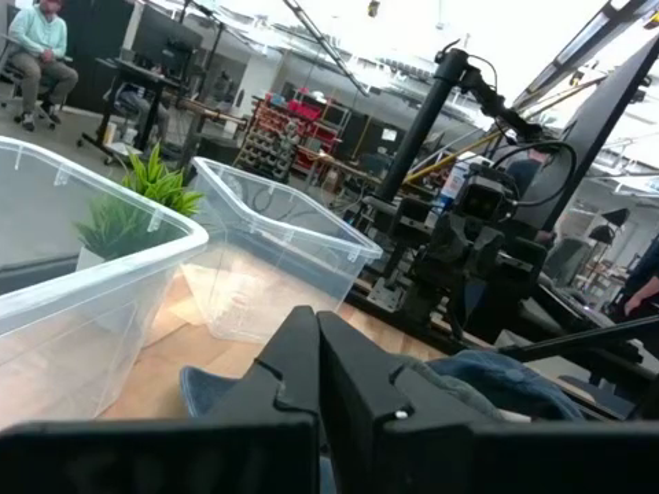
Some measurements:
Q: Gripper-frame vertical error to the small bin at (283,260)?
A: down 4.6 in
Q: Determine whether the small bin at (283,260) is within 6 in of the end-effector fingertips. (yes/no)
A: no
